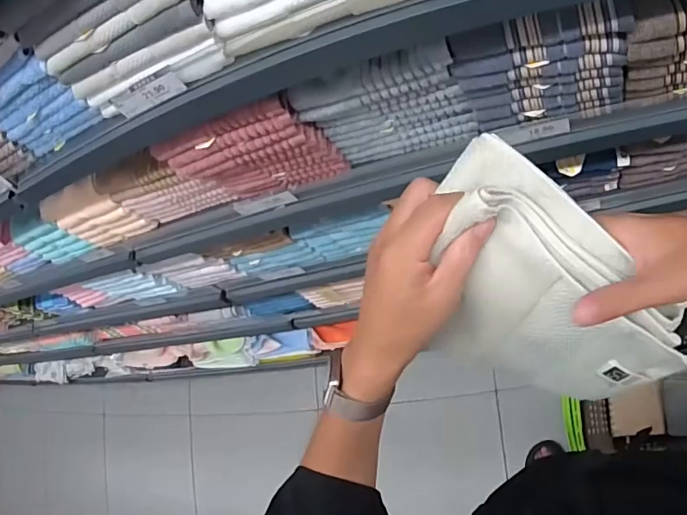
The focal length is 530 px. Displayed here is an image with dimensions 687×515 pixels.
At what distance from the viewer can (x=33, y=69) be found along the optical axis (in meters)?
0.51

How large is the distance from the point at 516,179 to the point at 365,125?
34.7 cm

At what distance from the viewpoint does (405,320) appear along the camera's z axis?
1.138 feet

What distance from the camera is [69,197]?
81.4cm

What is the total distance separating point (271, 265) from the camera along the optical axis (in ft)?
3.50

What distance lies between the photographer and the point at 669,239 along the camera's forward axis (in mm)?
276

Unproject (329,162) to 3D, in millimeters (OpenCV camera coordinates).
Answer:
(-21, -129, 720)

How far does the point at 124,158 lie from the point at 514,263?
58.6 centimetres

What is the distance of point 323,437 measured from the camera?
397 millimetres

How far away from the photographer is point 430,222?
0.34 m

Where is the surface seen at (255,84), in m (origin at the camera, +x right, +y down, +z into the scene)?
(-0.102, -0.181, 0.545)

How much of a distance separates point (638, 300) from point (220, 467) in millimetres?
1955

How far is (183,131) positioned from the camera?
2.030 feet

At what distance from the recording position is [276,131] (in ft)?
2.01

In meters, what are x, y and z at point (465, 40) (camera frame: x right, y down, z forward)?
(0.117, -0.223, 0.499)

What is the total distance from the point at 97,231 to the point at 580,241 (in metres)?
0.86
